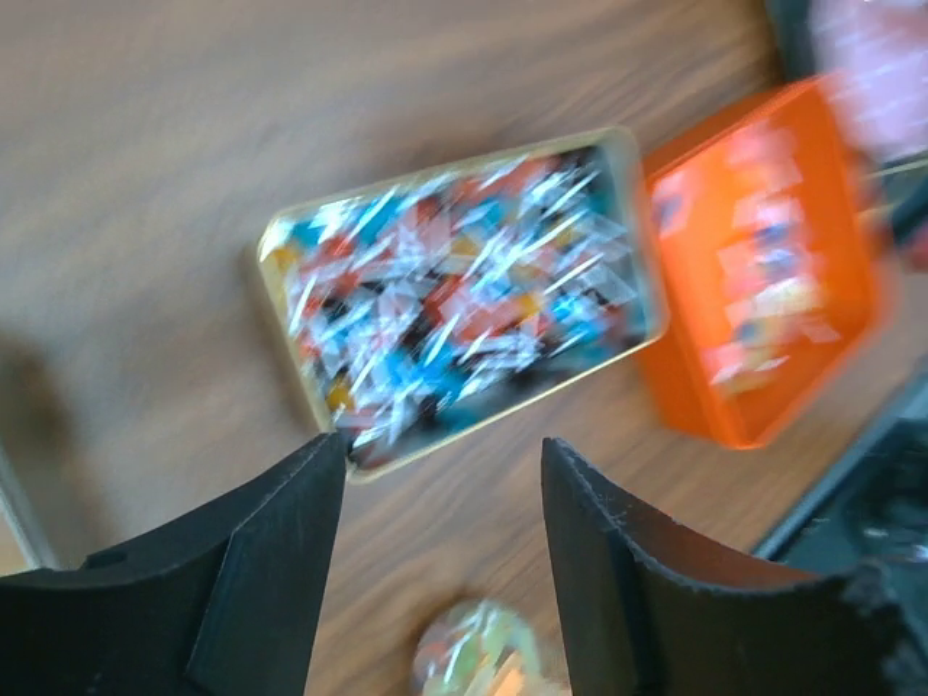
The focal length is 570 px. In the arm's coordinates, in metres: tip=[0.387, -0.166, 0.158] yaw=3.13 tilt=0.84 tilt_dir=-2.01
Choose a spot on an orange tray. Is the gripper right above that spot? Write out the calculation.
Orange tray: pixel (719, 180)
Where the gripper would land: (330, 377)
Gap right in the picture ≈ 0.271 m
Gap up in the picture ≈ 0.122 m
Picture right, in the arm's axes = (cos(yaw), sin(yaw)) = (cos(3.13), sin(3.13)) = (-1.000, 0.012)
Picture up, in the arm's axes = (-sin(yaw), cos(yaw)) = (-0.012, -1.000)
Move = gap right × picture right + gap up × picture up = 0.271 × (-1.000, 0.012) + 0.122 × (-0.012, -1.000) = (-0.272, -0.119) m
New position = tip + move = (0.387, -0.166) + (-0.272, -0.119) = (0.115, -0.285) m
Distance to move = √((-0.272)² + (-0.119)²) = 0.297 m
Lined up (within 0.02 m)? 0.297 ≥ 0.02, so no
